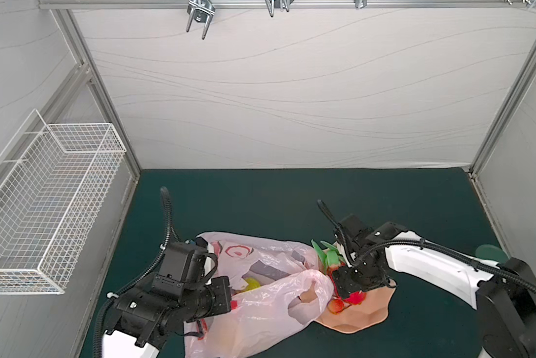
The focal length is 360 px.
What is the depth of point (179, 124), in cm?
112.5
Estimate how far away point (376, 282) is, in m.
0.810
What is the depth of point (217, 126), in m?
1.133
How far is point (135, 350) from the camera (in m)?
0.454
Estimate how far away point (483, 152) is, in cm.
121.0
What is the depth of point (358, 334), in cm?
82.3
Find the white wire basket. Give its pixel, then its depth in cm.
(48, 189), 75.9 cm
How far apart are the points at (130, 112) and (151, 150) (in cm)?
16.3
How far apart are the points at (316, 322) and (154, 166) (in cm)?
79.9
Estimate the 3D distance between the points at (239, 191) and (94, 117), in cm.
48.0
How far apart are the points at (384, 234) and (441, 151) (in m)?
0.692
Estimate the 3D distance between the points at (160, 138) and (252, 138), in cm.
29.5
